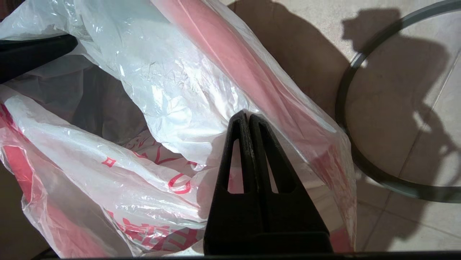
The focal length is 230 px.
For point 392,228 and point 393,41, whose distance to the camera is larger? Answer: Point 392,228.
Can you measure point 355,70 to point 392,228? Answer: 26.0 cm.
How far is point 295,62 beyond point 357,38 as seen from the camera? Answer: 4.8 cm.
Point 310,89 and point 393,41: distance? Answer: 11.6 cm.
